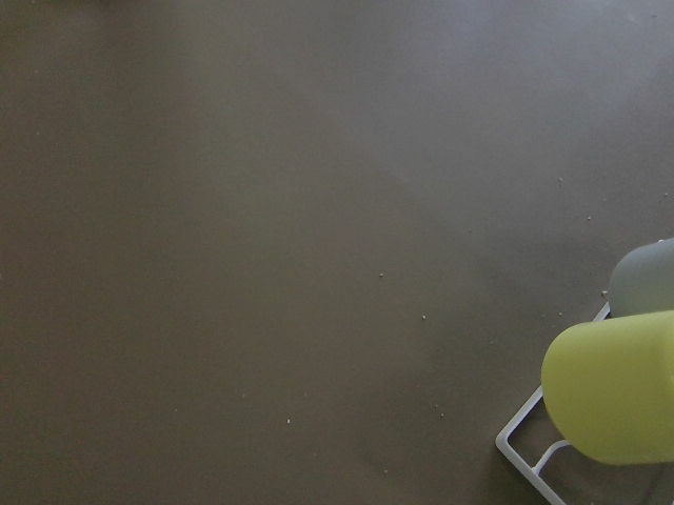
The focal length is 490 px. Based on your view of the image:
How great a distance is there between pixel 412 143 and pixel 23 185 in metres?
0.274

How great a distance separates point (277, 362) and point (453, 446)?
0.396 feet

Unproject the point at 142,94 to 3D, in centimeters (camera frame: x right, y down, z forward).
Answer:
(-14.4, -11.9, 36.1)

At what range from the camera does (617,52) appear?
439 mm

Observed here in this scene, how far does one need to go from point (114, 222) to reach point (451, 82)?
0.919 ft

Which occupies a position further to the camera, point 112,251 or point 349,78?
point 349,78

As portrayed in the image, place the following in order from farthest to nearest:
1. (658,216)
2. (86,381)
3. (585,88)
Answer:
(585,88) > (658,216) > (86,381)

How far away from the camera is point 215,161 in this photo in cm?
34.9

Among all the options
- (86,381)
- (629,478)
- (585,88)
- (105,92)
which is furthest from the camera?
(585,88)

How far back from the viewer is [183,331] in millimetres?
306

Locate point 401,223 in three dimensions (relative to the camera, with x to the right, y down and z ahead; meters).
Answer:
(0.046, -0.023, 0.351)

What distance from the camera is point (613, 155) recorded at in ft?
1.301

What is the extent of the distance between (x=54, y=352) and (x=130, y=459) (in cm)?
7.9

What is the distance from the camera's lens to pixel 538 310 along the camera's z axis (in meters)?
0.341

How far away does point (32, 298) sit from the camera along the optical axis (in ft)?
0.989

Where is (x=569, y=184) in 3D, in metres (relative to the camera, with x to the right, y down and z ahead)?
(0.180, -0.055, 0.381)

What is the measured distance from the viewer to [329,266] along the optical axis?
0.333m

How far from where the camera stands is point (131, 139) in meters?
0.347

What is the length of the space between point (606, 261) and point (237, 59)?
1.046 ft

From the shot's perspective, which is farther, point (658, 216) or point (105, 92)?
point (658, 216)

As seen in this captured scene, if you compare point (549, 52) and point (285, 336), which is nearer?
point (285, 336)

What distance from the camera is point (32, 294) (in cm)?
30.2

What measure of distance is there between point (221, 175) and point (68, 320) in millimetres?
135
